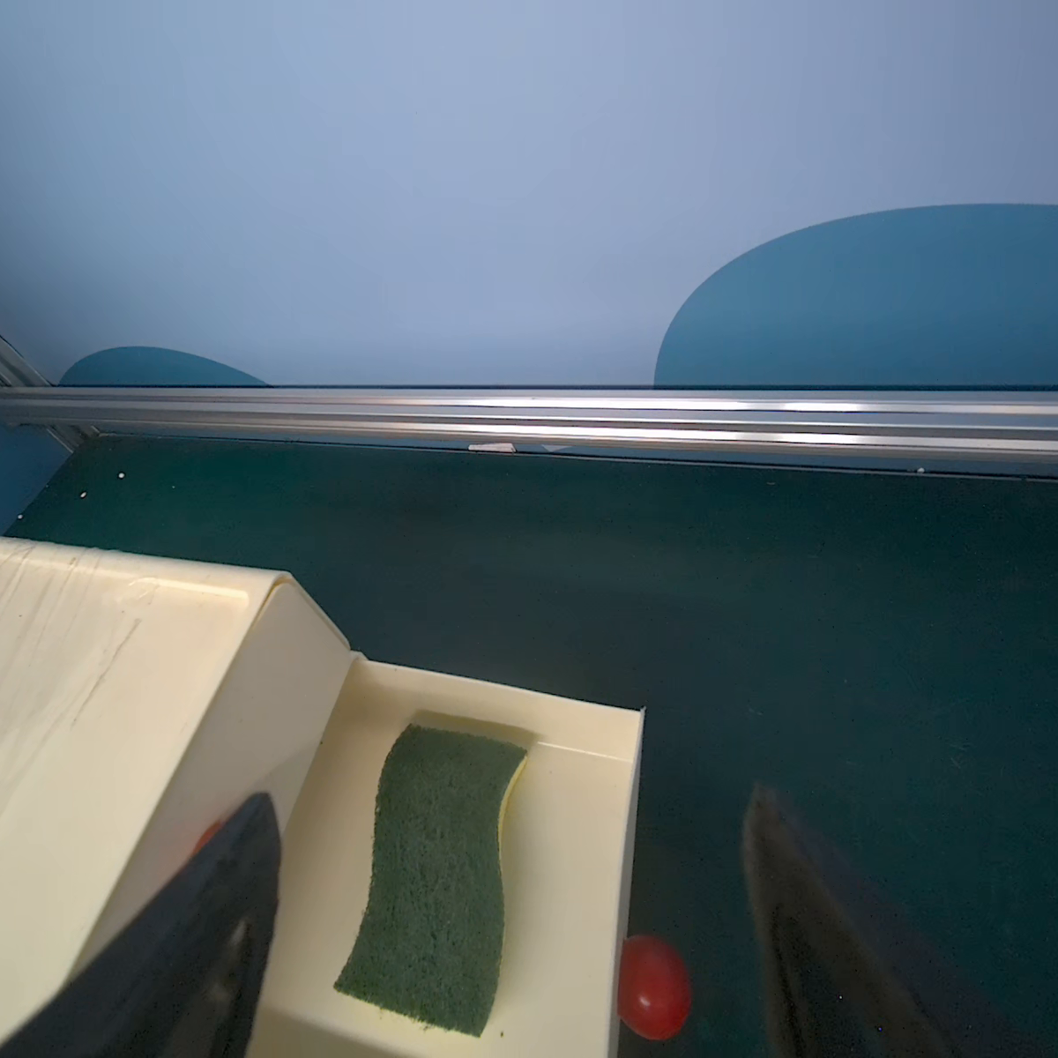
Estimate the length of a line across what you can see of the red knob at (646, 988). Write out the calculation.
Physical span ~ 2.9 cm
Opposite edges: (619, 988), (691, 988)
Apparent span = 691 - 619 = 72 px
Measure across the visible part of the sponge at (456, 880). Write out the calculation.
Physical span ~ 6.5 cm
Opposite edges: (372, 862), (503, 891)
Apparent span = sqrt((503 - 372)**2 + (891 - 862)**2) = 134 px
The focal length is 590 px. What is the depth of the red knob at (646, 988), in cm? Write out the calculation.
Depth = focal length * physical span / apparent span = 590 * 2.9 / 72 = 23.8 cm
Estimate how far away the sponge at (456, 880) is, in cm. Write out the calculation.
Depth = focal length * physical span / apparent span = 590 * 6.5 / 134 = 28.6 cm
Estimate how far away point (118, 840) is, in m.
0.202
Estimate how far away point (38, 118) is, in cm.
46.1
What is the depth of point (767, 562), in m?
0.442
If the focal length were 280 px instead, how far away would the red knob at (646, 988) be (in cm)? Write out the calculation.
Depth = focal length * physical span / apparent span = 280 * 2.9 / 72 = 11.3 cm
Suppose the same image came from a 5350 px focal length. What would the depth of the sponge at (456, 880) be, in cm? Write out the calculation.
Depth = focal length * physical span / apparent span = 5350 * 6.5 / 134 = 259.5 cm
